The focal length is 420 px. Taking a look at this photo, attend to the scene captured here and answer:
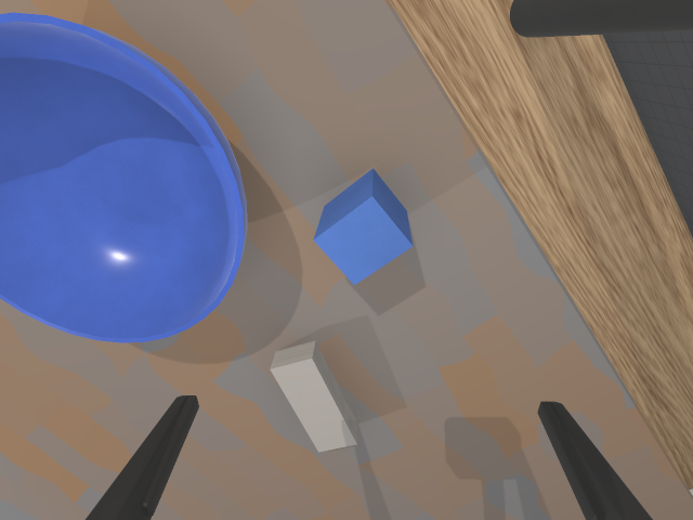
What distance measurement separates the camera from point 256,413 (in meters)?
0.349

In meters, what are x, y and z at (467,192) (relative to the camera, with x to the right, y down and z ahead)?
(0.073, -0.041, 0.250)

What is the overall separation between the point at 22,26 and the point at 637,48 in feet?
2.887

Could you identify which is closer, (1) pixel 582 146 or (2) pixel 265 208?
(2) pixel 265 208

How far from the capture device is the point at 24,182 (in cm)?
24.5

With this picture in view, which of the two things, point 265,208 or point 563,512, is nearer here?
point 265,208

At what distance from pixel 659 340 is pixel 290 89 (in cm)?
127.3

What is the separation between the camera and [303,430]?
13.97 inches

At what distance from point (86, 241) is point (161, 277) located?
2.11 inches

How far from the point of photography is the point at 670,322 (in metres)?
1.081

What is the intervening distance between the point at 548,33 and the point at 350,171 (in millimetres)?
619

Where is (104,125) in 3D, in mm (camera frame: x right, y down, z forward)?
(-141, -78, 242)

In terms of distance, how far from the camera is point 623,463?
0.347 metres

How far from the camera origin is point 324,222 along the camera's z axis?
227 mm

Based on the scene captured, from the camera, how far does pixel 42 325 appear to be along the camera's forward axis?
320 millimetres

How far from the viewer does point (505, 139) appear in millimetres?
899

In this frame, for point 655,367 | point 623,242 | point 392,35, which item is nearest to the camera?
point 392,35
